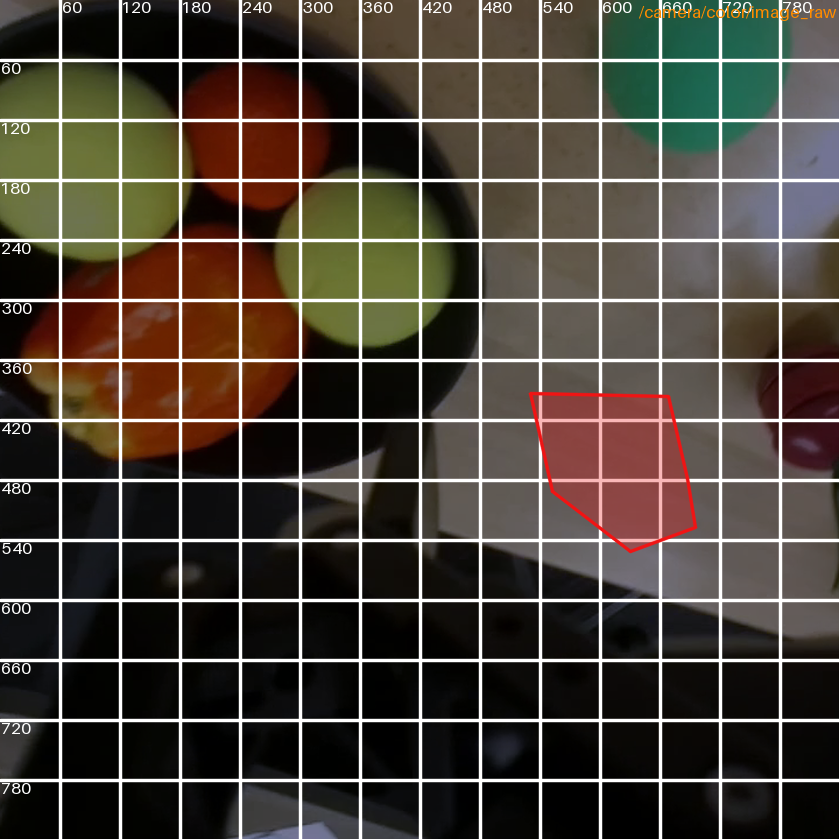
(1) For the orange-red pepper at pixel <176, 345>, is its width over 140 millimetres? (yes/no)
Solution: No
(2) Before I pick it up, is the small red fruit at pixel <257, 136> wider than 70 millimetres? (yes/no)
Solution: No
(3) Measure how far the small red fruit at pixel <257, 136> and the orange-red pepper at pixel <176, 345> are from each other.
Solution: Around 71 millimetres
